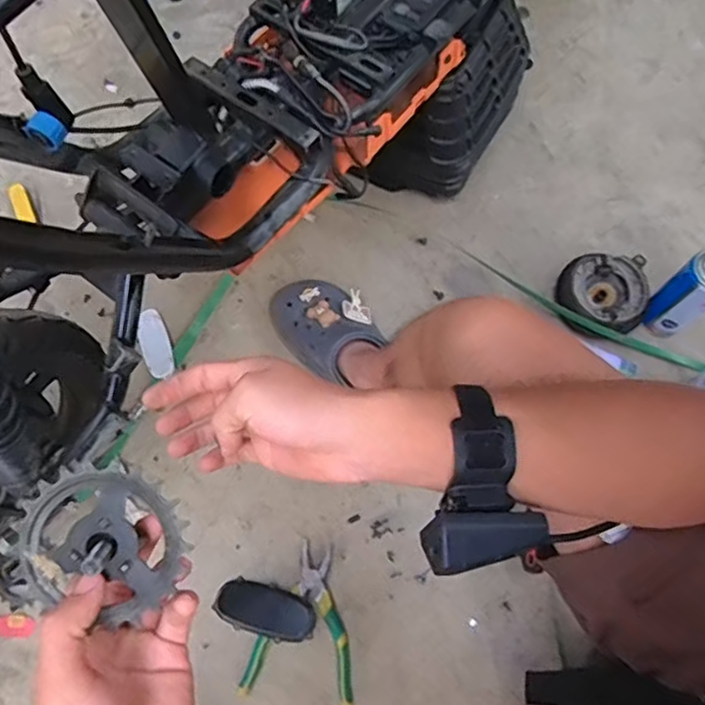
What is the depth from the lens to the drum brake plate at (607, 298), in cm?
90.6
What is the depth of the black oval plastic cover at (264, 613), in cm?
76.8
